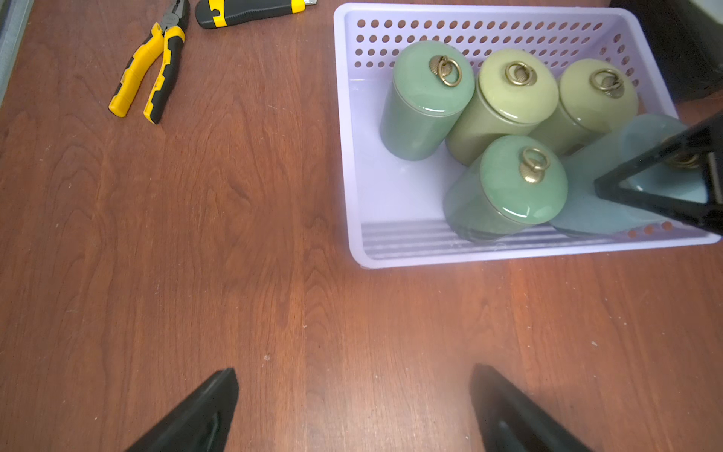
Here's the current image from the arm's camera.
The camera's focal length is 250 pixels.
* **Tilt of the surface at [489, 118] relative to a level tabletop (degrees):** 88°
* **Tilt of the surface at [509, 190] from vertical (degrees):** 70°
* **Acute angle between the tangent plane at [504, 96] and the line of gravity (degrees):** 71°
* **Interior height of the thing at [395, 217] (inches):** 3.2 inches
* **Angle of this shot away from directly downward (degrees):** 17°
